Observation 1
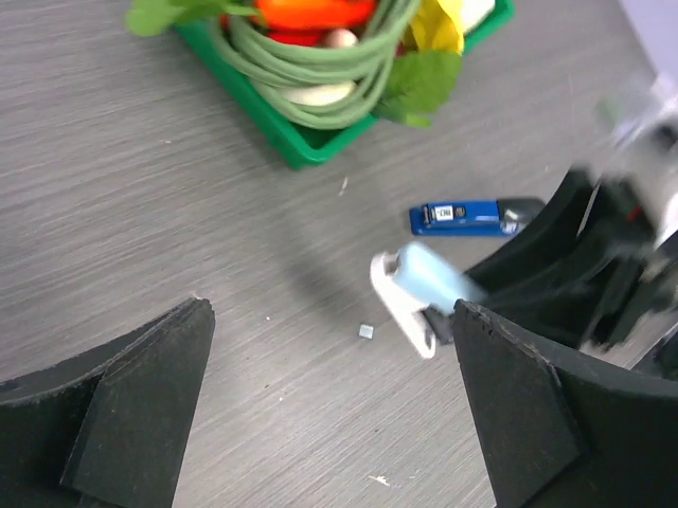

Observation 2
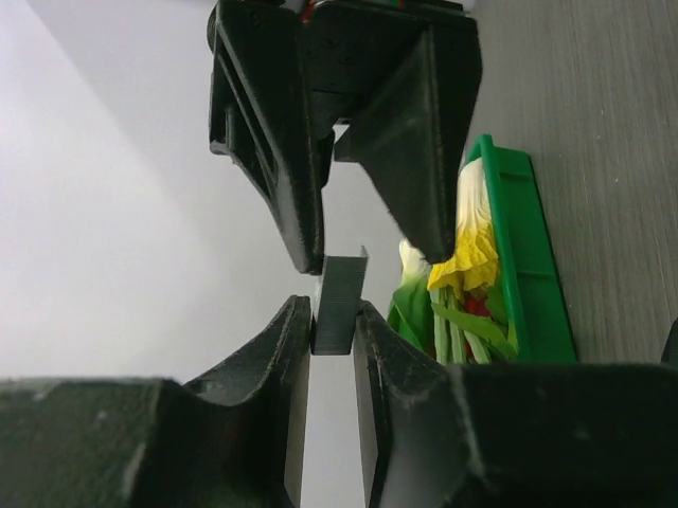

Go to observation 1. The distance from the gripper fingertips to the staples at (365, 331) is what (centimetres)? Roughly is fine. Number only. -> 27
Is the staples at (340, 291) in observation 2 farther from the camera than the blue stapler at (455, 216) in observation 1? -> no
